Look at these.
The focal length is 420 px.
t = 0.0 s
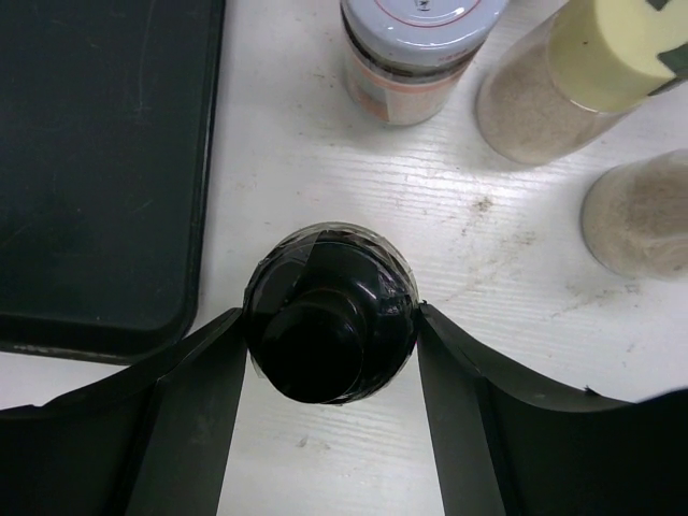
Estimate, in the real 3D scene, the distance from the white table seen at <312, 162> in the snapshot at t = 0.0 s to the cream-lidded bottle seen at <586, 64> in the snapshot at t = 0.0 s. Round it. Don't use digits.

Fourteen centimetres

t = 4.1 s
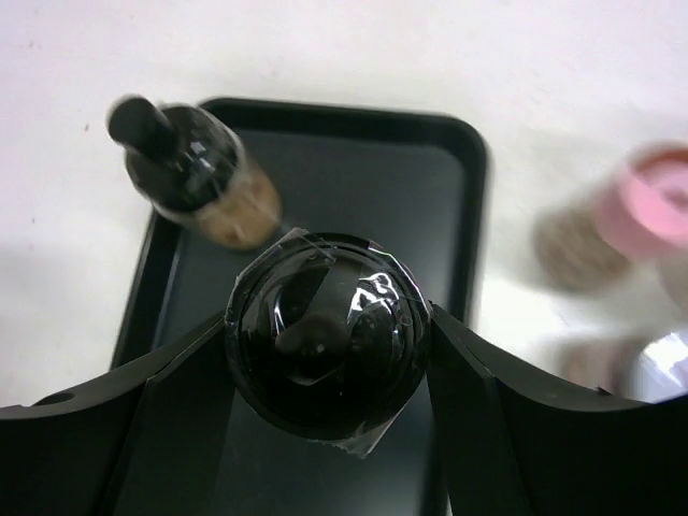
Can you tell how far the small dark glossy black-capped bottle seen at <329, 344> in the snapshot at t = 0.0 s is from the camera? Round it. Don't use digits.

Eleven centimetres

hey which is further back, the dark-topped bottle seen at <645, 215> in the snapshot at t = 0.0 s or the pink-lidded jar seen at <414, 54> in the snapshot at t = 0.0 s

The dark-topped bottle

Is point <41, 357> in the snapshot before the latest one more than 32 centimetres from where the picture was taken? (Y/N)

N

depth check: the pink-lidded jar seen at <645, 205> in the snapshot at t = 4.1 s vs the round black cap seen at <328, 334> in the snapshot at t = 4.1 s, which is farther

The pink-lidded jar

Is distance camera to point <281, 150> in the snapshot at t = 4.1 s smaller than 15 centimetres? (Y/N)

N

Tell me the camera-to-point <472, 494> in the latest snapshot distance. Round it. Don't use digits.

Nine centimetres

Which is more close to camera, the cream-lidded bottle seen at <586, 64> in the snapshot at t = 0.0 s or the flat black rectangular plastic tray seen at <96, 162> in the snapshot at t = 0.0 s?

The cream-lidded bottle

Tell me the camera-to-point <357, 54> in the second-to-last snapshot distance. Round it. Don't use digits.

Seventeen centimetres

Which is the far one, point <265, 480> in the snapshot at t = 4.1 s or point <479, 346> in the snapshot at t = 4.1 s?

Point <265, 480> in the snapshot at t = 4.1 s

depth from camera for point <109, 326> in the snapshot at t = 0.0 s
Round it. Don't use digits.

Twenty-five centimetres

